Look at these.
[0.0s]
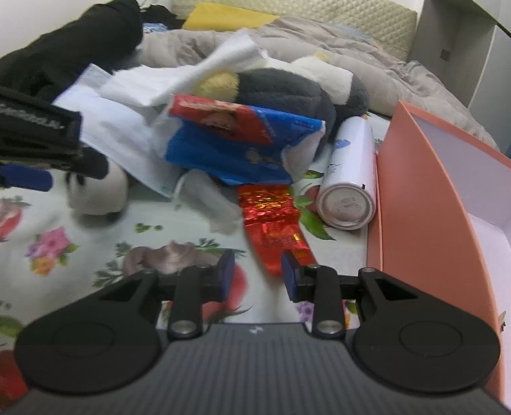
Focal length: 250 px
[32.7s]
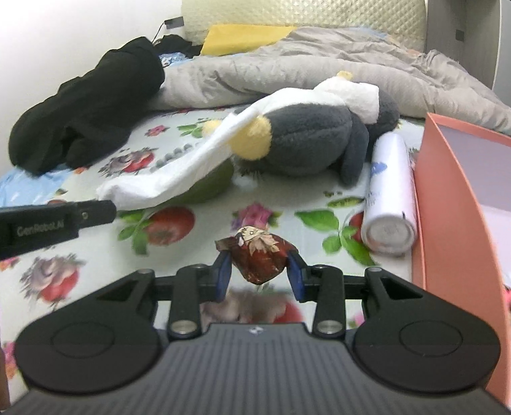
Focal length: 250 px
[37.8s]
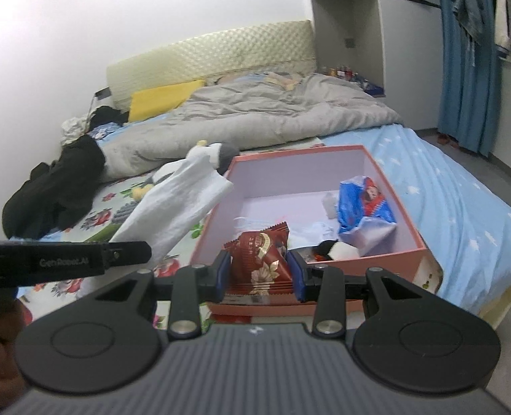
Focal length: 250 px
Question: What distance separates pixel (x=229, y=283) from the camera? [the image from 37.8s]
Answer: It's 5.6 in away.

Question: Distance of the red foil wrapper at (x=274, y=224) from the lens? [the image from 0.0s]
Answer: Somewhere near 8.9 in.

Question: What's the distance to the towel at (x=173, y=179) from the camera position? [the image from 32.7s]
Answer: I'd estimate 7.9 in.

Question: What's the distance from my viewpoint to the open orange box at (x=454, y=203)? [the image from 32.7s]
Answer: It's 5.7 in away.

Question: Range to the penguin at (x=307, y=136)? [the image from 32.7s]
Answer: About 9.7 in.

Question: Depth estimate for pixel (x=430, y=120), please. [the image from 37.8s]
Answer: Somewhere near 70.5 in.

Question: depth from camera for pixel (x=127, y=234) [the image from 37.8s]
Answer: Close to 7.4 in.

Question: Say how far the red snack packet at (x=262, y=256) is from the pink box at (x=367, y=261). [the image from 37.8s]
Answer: Close to 6.9 in.

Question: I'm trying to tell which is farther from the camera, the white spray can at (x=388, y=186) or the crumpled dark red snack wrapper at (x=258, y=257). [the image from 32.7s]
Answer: The white spray can lies farther out.

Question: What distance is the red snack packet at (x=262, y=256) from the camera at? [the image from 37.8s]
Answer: 5.8 in from the camera.

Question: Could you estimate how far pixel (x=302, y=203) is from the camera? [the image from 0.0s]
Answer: 10.5 in.

